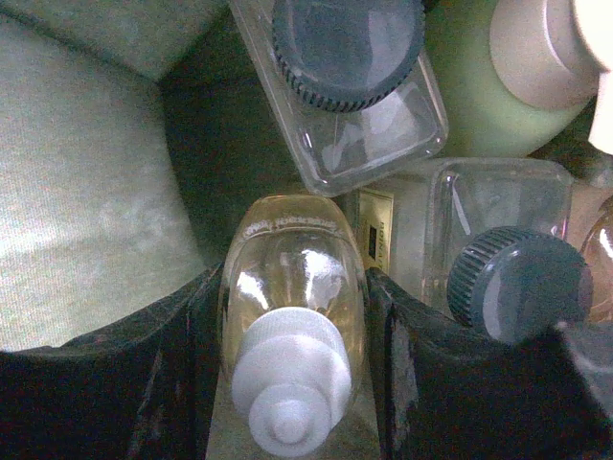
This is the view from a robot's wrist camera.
Of the two, the surface at (229, 181) and the surface at (342, 103), which is closest to the camera? The surface at (342, 103).
From the surface at (407, 95), how far is the surface at (342, 103)? Just about 22 mm.
Range to the surface at (155, 125)? Close to 186 mm.
For this photo, is the surface at (157, 266) or the surface at (498, 298) closer to the camera? The surface at (498, 298) sits closer.
Give an estimate of the distance between the surface at (402, 49) and the surface at (498, 298). Approximately 69 mm.
How far into the scene is the surface at (402, 49), counting from the camera? I'd say 88 mm.
Estimate, in the real 3D scene, the distance from the surface at (157, 266) to the surface at (229, 181). I get 89 mm.
